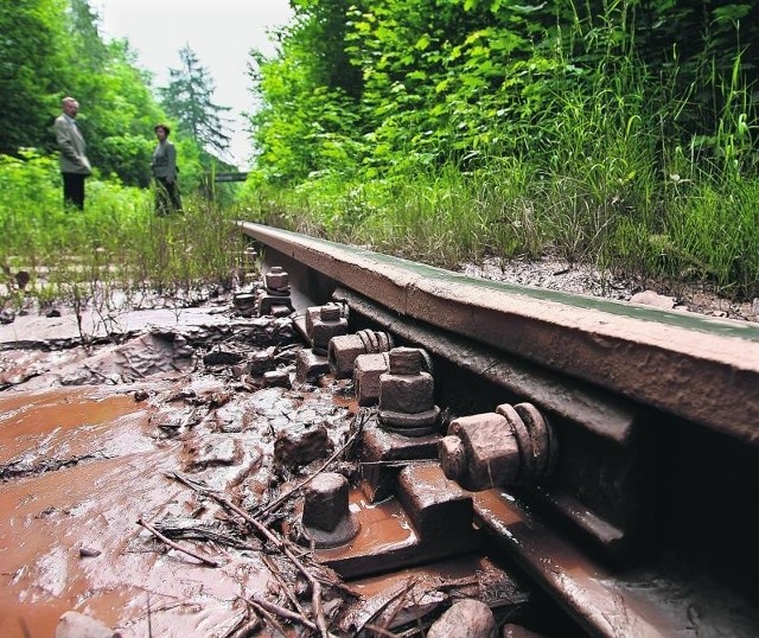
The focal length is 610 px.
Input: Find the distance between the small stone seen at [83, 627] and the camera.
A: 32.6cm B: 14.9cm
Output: A
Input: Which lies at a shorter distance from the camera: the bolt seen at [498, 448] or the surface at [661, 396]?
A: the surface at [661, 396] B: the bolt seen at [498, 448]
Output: A
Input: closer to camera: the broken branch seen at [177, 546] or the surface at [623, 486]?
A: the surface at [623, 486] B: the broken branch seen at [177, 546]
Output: A
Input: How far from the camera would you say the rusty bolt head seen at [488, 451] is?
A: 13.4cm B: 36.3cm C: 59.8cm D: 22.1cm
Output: B
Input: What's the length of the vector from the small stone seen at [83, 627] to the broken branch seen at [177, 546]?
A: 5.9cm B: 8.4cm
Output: B
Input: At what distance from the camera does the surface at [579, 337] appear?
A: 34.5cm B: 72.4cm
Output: A
